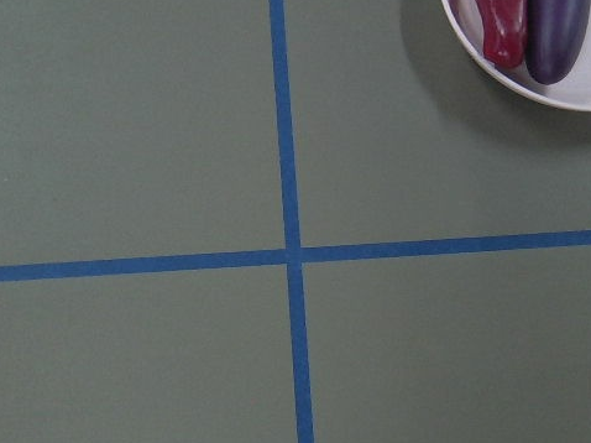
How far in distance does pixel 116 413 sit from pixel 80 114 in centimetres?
19.4

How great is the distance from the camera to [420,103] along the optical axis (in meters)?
0.38

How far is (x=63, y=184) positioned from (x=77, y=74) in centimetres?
7.5

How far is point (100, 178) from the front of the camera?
0.38m

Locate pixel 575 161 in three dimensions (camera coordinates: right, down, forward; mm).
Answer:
(184, -40, 369)

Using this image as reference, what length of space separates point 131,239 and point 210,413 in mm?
121

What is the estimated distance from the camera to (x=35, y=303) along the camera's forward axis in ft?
1.21

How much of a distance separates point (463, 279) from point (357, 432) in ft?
0.38

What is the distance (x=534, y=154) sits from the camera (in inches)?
14.61

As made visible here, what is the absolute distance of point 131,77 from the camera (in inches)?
15.43

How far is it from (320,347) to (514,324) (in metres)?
0.12

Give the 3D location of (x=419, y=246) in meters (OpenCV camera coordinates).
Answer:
(0.080, 0.016, 0.364)

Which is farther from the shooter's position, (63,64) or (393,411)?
(63,64)

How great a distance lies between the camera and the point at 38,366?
0.36m

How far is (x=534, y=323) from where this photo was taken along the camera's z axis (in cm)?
35.2

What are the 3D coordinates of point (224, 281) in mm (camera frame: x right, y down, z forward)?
(-45, 38, 366)

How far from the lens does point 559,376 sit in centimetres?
34.6

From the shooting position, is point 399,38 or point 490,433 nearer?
point 490,433

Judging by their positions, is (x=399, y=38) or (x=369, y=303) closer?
(x=369, y=303)

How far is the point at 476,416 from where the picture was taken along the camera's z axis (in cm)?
34.4

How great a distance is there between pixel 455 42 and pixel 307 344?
22.3 centimetres
